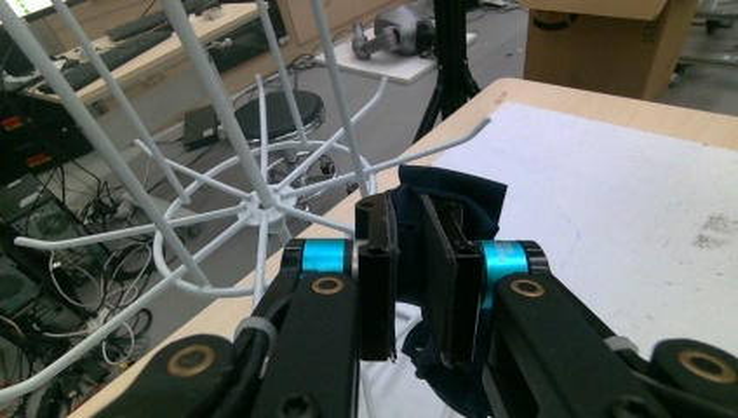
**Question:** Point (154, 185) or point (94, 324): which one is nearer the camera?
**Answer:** point (94, 324)

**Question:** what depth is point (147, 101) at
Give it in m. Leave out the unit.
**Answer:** 1.61

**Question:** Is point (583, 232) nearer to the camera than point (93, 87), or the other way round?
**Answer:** point (583, 232)

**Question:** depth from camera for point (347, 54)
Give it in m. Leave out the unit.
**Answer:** 2.63

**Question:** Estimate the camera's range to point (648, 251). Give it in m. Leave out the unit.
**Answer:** 0.35

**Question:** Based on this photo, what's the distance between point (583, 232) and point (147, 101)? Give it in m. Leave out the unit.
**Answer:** 1.76

